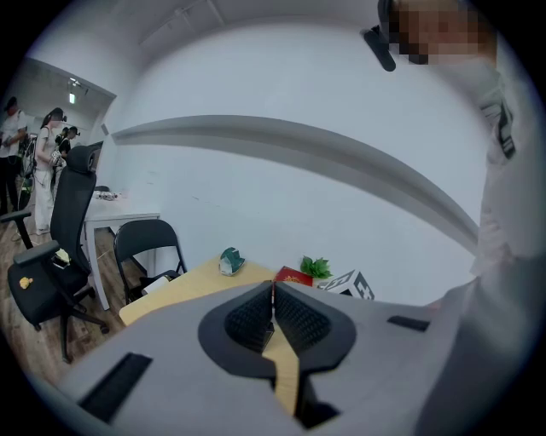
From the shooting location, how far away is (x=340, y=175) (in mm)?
629

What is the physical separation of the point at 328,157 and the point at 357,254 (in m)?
0.565

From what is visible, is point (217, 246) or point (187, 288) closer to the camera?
point (187, 288)

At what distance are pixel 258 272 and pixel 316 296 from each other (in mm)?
644

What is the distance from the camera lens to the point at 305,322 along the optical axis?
66 mm

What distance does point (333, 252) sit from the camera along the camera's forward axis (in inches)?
26.04

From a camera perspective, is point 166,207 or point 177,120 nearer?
point 177,120

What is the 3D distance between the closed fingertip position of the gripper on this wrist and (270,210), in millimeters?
608

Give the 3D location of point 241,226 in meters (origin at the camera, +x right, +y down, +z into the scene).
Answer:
(-0.194, 0.046, 0.747)

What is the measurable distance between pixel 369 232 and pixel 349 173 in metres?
0.349

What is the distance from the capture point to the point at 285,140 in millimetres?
669

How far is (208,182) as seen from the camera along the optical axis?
30.41 inches

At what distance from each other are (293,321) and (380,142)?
0.733 m

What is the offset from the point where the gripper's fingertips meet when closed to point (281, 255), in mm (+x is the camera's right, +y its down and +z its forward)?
(33, 156, 605)

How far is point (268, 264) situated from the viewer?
732 millimetres

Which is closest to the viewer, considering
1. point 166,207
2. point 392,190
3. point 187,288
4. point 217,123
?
point 187,288

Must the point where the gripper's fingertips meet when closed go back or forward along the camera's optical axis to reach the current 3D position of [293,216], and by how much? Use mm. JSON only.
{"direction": "forward", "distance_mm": 580}

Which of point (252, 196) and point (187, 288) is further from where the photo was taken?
point (252, 196)

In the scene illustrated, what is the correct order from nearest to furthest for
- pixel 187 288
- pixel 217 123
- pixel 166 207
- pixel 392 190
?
pixel 187 288 < pixel 392 190 < pixel 217 123 < pixel 166 207

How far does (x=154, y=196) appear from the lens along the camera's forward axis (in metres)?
0.889

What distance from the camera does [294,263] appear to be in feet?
2.309

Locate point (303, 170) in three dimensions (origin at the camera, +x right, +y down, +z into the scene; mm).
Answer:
(160, -259, 664)

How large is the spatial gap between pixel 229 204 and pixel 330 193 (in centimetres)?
57.9

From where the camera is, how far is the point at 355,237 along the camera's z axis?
63.4cm

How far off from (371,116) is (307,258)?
32.07 inches

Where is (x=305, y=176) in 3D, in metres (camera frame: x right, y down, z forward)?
(0.172, -0.226, 0.664)

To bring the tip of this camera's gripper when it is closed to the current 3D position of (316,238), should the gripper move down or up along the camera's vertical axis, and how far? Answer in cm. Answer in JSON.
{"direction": "down", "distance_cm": 5.3}
